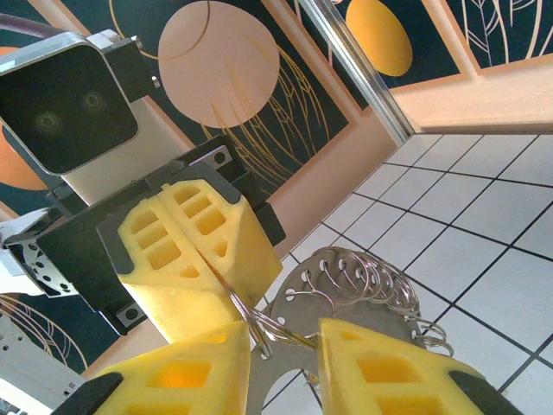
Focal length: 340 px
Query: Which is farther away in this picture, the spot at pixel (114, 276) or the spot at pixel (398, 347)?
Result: The spot at pixel (114, 276)
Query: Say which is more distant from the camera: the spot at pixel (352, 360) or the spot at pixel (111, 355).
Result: The spot at pixel (111, 355)
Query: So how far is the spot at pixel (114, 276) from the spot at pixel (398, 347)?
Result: Roughly 135 millimeters
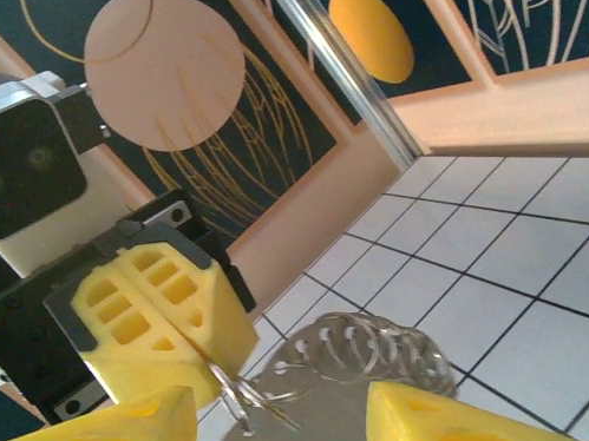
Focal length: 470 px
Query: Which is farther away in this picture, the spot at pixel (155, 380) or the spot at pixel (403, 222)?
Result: The spot at pixel (403, 222)
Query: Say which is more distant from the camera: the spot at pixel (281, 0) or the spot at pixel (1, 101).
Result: The spot at pixel (281, 0)
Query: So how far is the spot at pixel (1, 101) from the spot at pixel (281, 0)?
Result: Roughly 728 millimeters
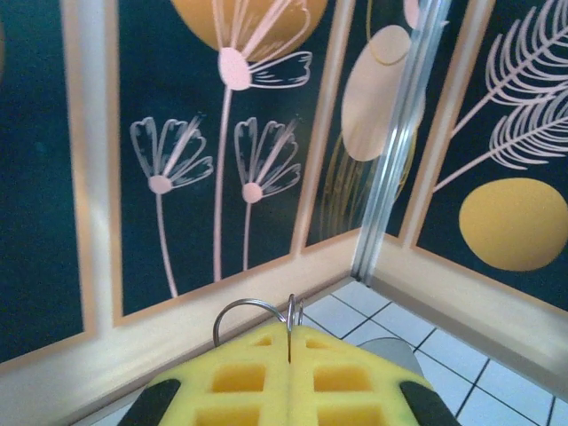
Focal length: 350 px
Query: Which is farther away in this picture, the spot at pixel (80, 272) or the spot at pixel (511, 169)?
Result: The spot at pixel (511, 169)
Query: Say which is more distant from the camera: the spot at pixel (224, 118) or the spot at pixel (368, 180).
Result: The spot at pixel (368, 180)
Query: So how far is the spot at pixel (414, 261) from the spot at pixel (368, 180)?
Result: Roughly 212 millimeters
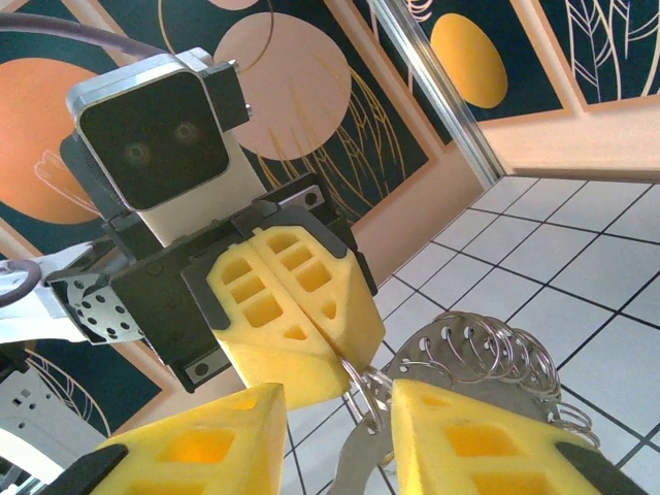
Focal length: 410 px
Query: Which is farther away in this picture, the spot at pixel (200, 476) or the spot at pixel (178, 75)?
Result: The spot at pixel (178, 75)
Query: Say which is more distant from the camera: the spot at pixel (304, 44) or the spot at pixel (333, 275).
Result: The spot at pixel (304, 44)
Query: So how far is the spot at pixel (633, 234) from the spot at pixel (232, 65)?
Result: Roughly 527 millimeters
